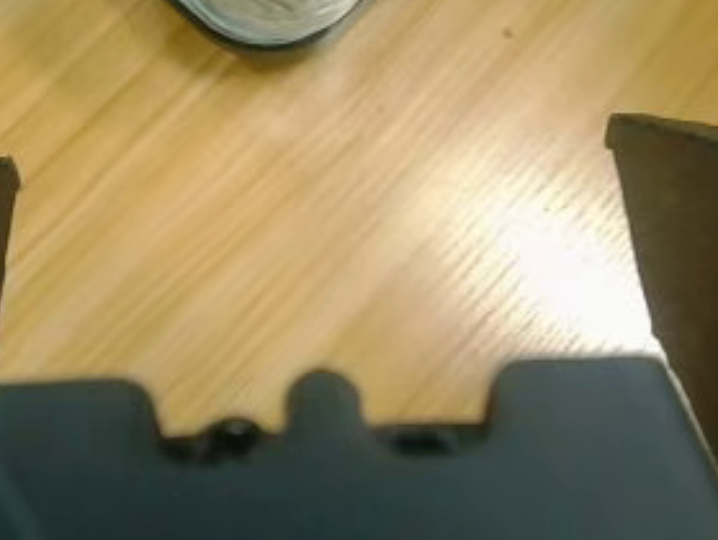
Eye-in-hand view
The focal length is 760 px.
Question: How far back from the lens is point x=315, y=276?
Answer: 255 mm

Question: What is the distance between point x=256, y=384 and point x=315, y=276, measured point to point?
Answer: 40 mm

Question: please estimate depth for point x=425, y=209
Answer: 263 mm

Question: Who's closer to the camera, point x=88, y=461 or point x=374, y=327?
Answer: point x=88, y=461

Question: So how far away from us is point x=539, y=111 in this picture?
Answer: 273 mm

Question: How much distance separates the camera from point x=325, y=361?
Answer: 252 mm

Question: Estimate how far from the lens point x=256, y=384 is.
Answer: 248 mm

